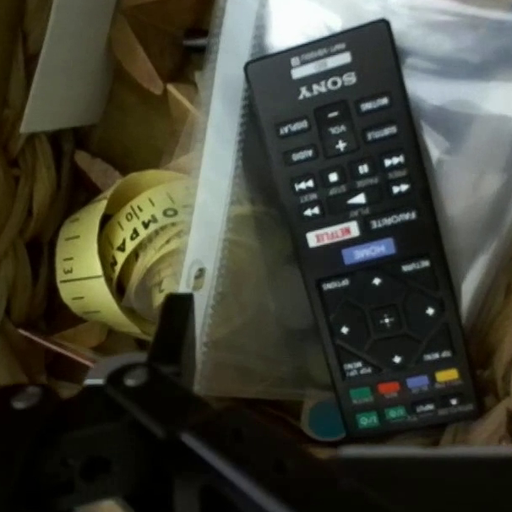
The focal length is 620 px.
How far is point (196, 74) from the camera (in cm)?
21.2
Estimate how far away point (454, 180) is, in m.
0.196
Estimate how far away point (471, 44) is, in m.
0.188
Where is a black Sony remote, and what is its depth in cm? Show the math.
Position in the image: (369, 220)
Edges: (315, 41), (410, 427)
Size in pixels = √((410 − 315)² + (427 − 41)²) = 398 px
True size ≈ 12.5 cm
Depth = focal length × true size ÷ size in pixels = 620 × 12.5 ÷ 398 = 19.5 cm
